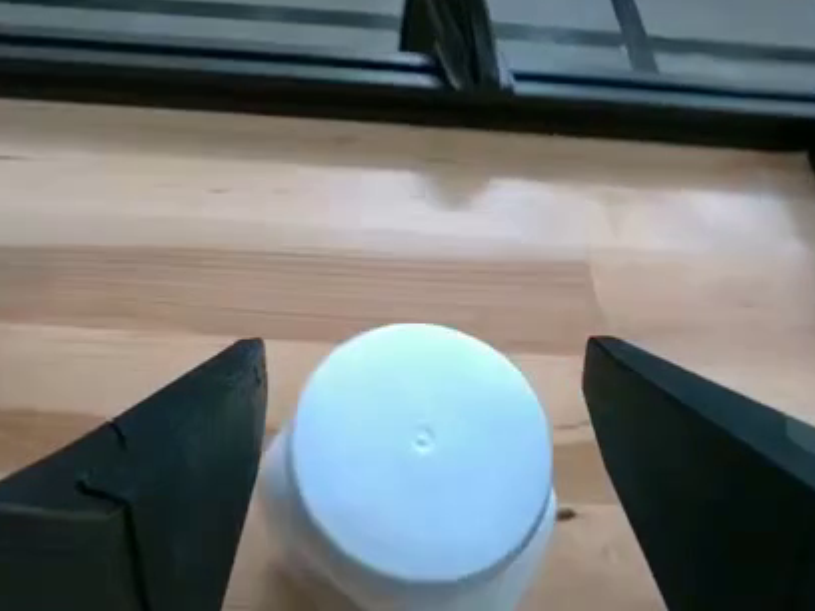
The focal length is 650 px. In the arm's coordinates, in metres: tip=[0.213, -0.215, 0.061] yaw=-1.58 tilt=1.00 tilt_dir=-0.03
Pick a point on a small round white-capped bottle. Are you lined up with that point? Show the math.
Small round white-capped bottle: at (420, 458)
Where the gripper would land if it went straight down: (432, 381)
Offset right in the picture ≈ -0.003 m
Offset up in the picture ≈ -0.014 m
Picture right, in the arm's axes = (cos(yaw), sin(yaw)) = (cos(-1.58), sin(-1.58)) = (-0.009, -1.000)
Picture up, in the arm's axes = (-sin(yaw), cos(yaw)) = (1.000, -0.009)
Move = offset right × picture right + offset up × picture up = -0.003 × (-0.009, -1.000) + (-0.014) × (1.000, -0.009) = (-0.014, 0.003) m
Goal = tip + move = (0.213, -0.215) + (-0.014, 0.003) = (0.199, -0.212) m
Distance to move = √((-0.014)² + 0.003²) = 0.014 m
Lined up (within 0.02 m)? 0.014 < 0.02, so yes
